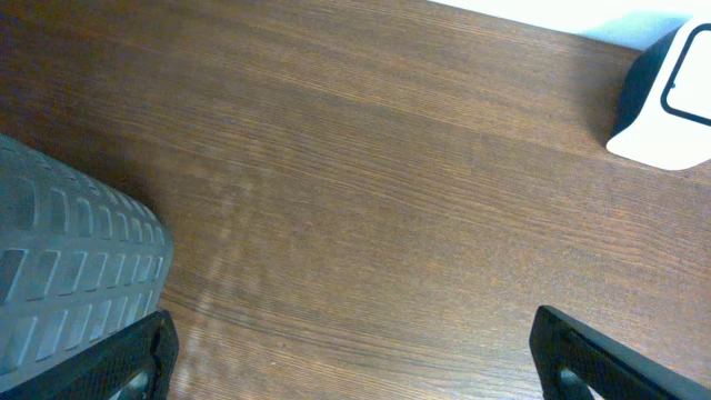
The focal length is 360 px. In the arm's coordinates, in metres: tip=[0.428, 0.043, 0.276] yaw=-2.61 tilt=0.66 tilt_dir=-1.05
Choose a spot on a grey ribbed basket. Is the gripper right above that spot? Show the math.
Grey ribbed basket: pixel (87, 242)
Spot straight below the gripper: (352, 288)
Offset right in the image ≈ -0.166 m
Offset up in the image ≈ 0.031 m
Image right, in the arm's axes = (cos(yaw), sin(yaw)) = (cos(-2.61), sin(-2.61)) = (-0.862, -0.507)
Image up, in the arm's axes = (-sin(yaw), cos(yaw)) = (0.507, -0.862)
Move = offset right × image right + offset up × image up = -0.166 × (-0.862, -0.507) + 0.031 × (0.507, -0.862) = (0.159, 0.057) m
New position = tip + move = (0.428, 0.043) + (0.159, 0.057) = (0.587, 0.100) m
Length of the move = √(0.159² + 0.057²) = 0.169 m
Lined up (within 0.02 m)? 0.169 ≥ 0.02, so no
